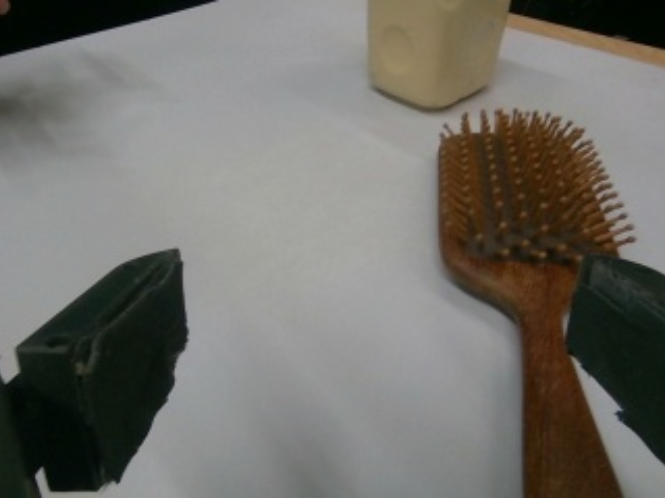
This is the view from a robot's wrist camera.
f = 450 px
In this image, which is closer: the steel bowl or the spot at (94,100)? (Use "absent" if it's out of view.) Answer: absent
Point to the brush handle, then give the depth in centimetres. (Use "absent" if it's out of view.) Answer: (553,413), 16 cm
